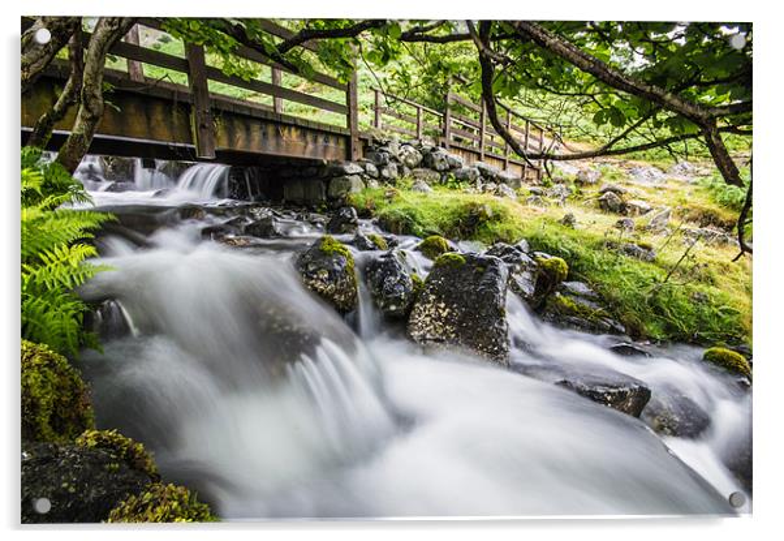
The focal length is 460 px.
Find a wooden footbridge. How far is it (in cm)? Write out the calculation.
Pixel: (263, 110)
Endpoints: (25, 94), (552, 137)
Apparent size = √((552 − 25)² + (137 − 94)²) = 529 px
Physical size ≈ 467.9 cm
Depth = focal length × physical size ÷ apparent size = 460 × 467.9 ÷ 529 = 406.9 cm
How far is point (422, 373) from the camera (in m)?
3.37
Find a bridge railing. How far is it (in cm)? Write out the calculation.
Pixel: (235, 86)
Endpoints: (84, 42), (357, 115)
Apparent size = √((357 − 84)² + (115 − 42)²) = 283 px
Physical size ≈ 245.8 cm
Depth = focal length × physical size ÷ apparent size = 460 × 245.8 ÷ 283 = 399.5 cm
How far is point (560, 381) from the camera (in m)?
3.48
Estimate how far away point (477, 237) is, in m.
3.80
